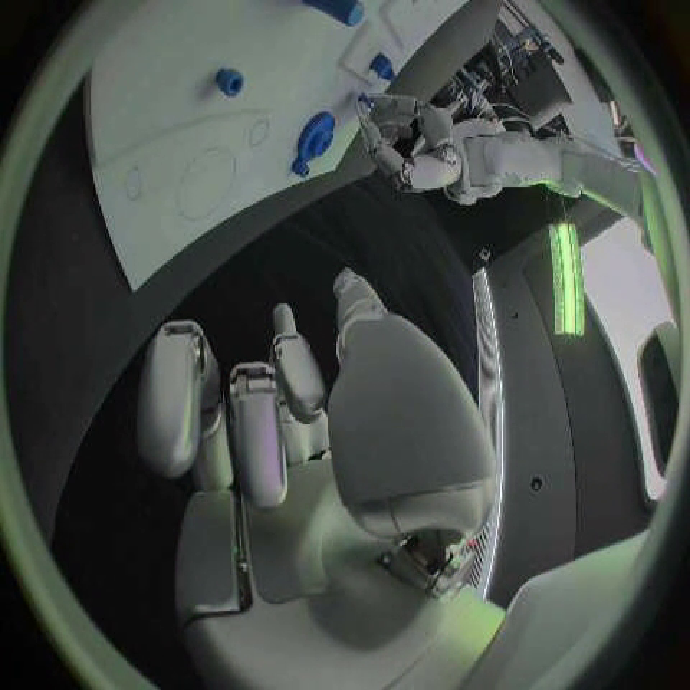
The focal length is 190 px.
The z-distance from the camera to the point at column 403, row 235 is 133 cm.
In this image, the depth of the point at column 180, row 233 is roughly 14 cm.
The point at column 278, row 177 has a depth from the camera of 22 cm.
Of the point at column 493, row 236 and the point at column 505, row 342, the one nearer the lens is the point at column 505, row 342.
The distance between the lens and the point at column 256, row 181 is 19 cm.
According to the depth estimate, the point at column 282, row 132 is 16 cm from the camera.
